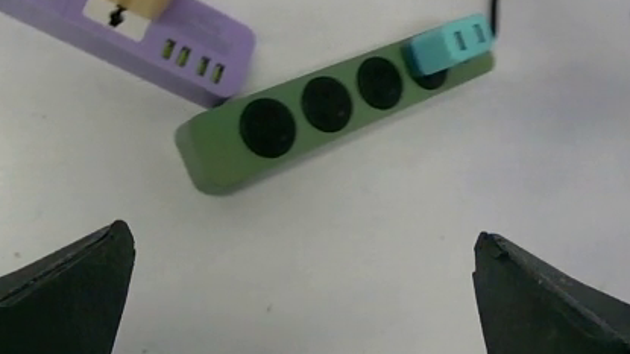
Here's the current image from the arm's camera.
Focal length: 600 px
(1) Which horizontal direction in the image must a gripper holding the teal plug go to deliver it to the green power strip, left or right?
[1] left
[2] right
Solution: [1]
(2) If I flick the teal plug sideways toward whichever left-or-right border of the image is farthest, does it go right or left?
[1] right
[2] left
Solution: [2]
